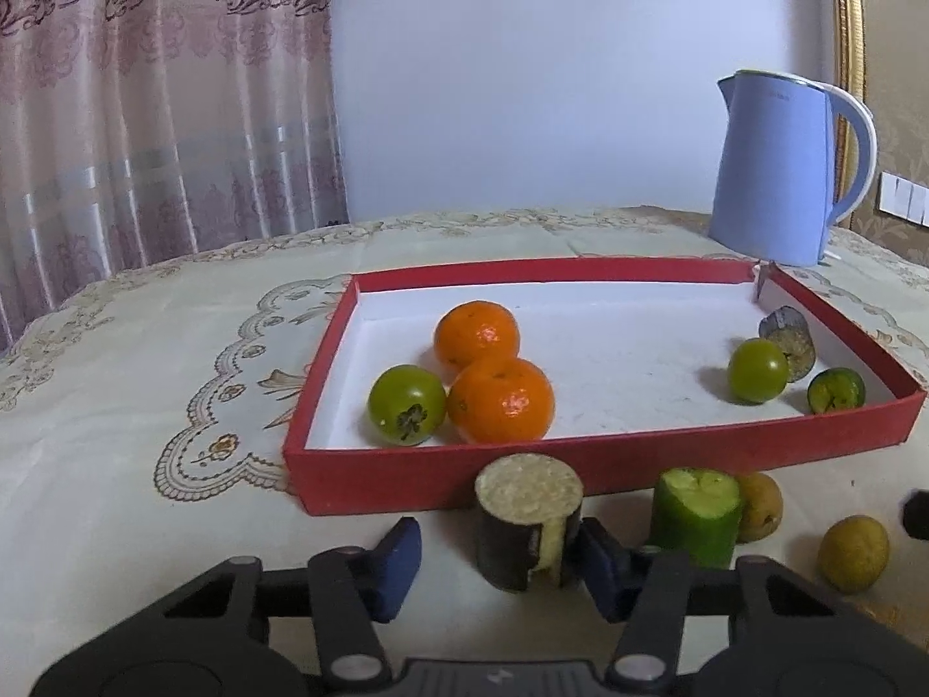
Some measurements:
The green tomato located at column 406, row 400 measures 3.3cm across.
Of the pair the red tray located at column 334, row 481 and the dark cut cylinder located at column 529, row 496, the one farther out is the red tray.
The green tomato located at column 406, row 400 appears at a camera distance of 19.2cm.
The real-world distance between the green tomato located at column 406, row 400 and the blue kettle located at column 773, row 209 is approximately 49.2cm.
Side to side, the width of the dark cut cylinder located at column 529, row 496 is about 3.0cm.
The estimate for the length of the dark cut cylinder located at column 529, row 496 is 4.3cm.
